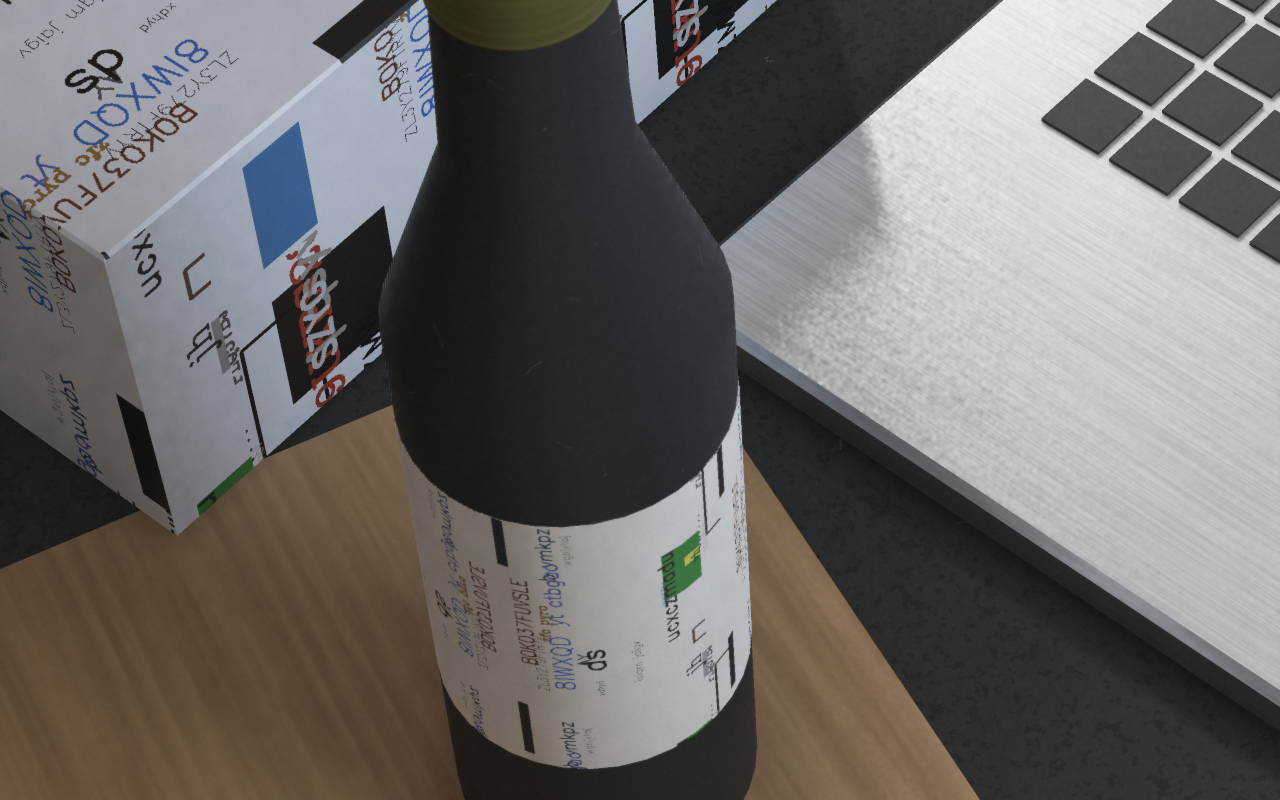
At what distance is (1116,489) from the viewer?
2.343 ft

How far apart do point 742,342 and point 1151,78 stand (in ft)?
0.384

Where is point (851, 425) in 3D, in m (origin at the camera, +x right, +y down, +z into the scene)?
(0.044, 0.005, 0.732)

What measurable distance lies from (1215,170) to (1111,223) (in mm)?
27

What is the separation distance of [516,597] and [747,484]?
13.7cm

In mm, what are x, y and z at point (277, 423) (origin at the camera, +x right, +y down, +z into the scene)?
(-77, 5, 742)

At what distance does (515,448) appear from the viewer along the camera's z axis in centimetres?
57.1

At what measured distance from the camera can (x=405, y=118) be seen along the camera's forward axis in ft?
2.369

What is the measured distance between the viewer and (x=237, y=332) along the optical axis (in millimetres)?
713

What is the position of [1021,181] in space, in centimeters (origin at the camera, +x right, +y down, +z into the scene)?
(8.4, -4.8, 76.8)

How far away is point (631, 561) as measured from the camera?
59.8 cm

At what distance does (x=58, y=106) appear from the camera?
2.263 feet

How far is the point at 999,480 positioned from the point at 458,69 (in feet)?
0.737

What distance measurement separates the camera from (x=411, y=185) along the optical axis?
2.417ft

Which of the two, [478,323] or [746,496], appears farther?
[746,496]

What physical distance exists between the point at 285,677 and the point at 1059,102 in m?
0.218

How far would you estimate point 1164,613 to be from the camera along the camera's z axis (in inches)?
27.33

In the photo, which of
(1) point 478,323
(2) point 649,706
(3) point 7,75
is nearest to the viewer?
(1) point 478,323

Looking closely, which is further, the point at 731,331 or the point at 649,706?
the point at 649,706

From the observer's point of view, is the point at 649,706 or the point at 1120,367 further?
the point at 1120,367

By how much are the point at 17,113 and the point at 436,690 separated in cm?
14.2

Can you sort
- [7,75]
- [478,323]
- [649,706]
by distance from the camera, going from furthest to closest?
[7,75] → [649,706] → [478,323]

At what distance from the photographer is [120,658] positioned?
2.348ft
